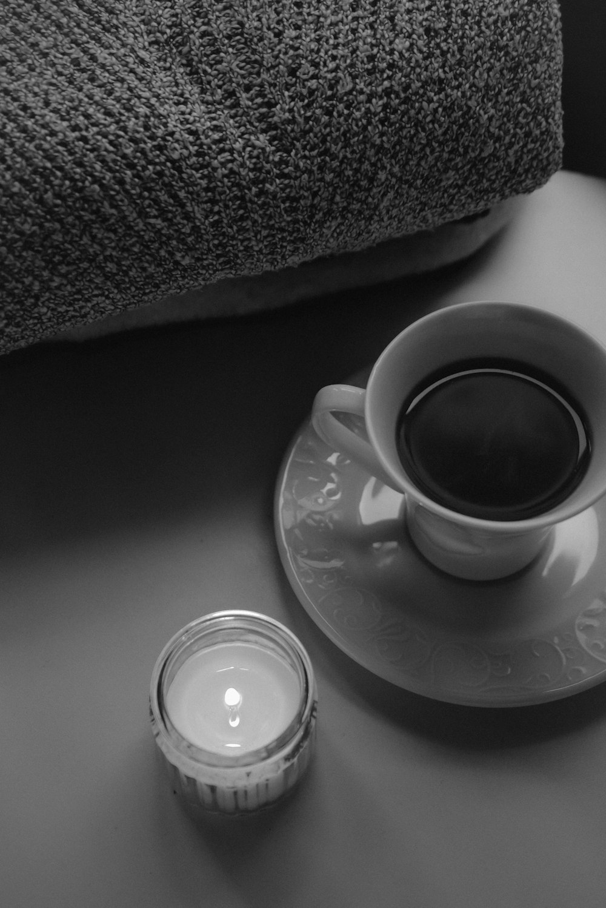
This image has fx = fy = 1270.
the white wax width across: 4.8 cm
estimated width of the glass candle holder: 5.8 cm
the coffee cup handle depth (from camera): 46.7 cm
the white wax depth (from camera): 44.9 cm
